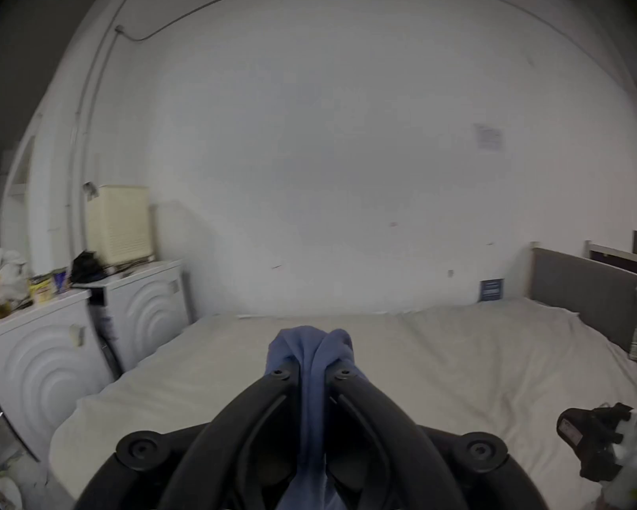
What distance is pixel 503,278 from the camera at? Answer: Around 110 cm.
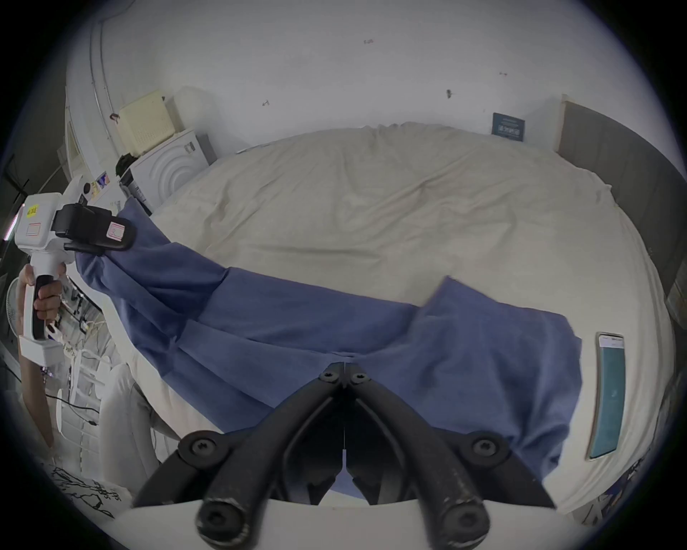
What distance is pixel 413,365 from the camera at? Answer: Around 15 cm.
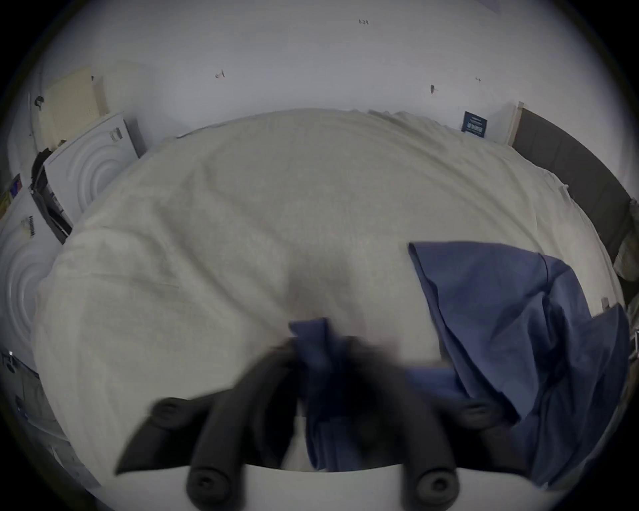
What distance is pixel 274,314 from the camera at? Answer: Around 12 cm.
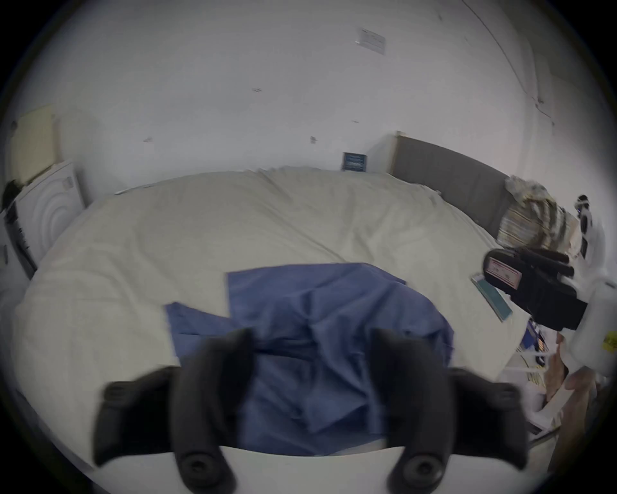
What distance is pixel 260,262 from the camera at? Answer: Around 35 cm.
